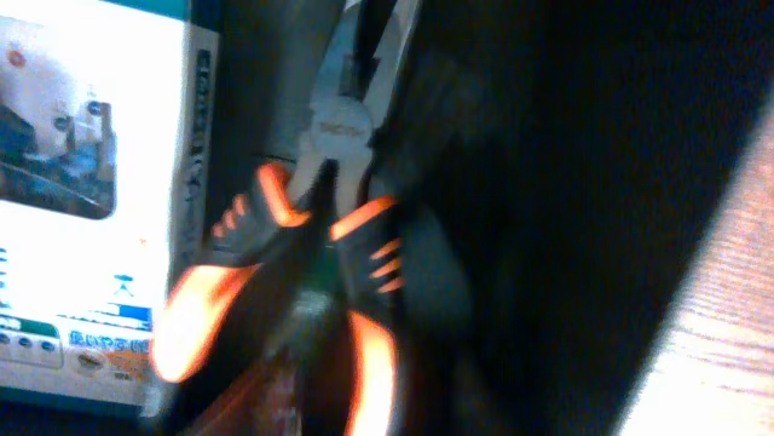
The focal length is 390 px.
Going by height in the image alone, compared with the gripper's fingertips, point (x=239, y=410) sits lower.
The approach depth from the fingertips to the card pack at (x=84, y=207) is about 2.5 cm.
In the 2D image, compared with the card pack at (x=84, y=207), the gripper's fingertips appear lower.
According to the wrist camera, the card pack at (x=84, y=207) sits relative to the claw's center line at 2.9 cm up.
